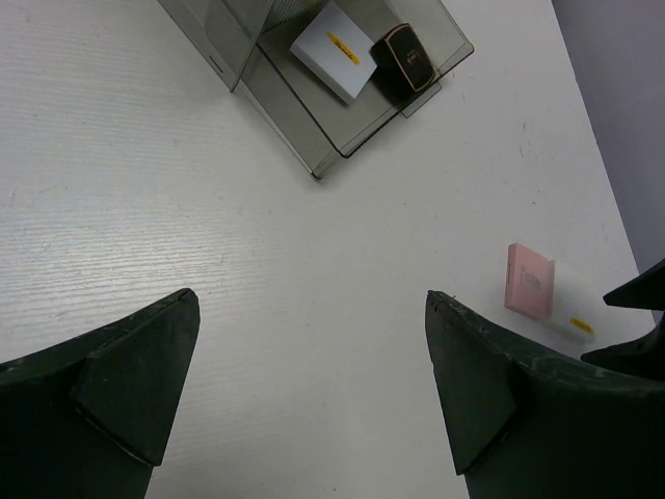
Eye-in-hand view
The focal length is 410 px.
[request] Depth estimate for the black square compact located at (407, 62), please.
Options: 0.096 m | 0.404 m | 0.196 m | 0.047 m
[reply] 0.404 m
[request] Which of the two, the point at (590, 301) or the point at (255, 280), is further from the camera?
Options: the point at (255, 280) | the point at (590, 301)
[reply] the point at (590, 301)
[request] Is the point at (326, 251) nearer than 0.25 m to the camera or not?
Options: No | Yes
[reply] No
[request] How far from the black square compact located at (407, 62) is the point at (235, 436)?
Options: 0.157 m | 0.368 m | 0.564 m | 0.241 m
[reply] 0.368 m
